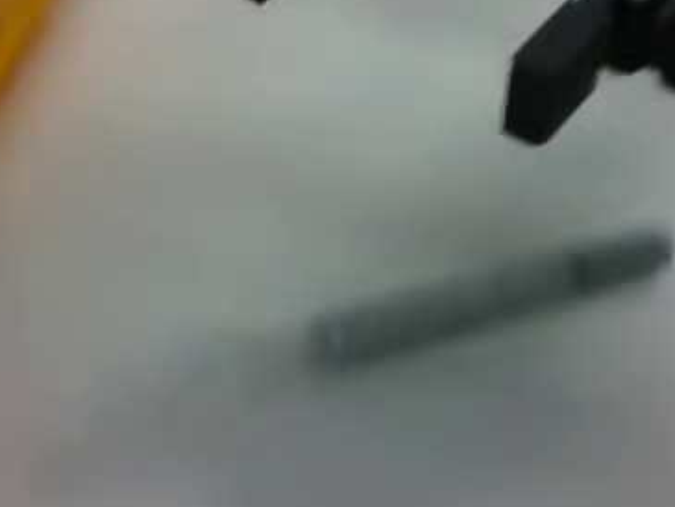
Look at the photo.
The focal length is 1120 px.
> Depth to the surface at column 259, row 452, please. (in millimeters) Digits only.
287
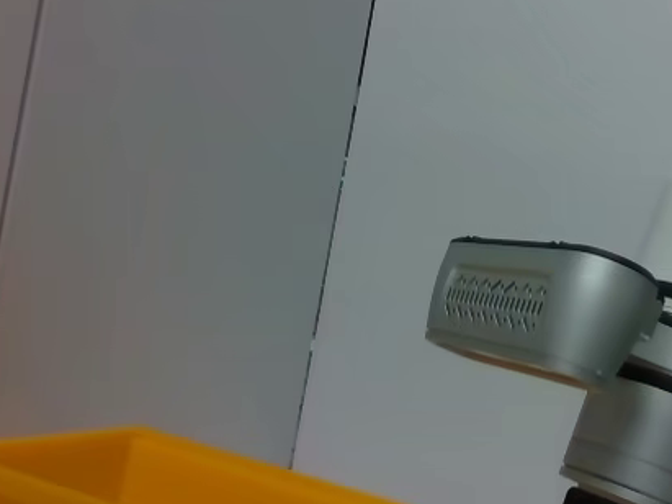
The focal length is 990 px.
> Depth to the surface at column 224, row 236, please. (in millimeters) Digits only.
745
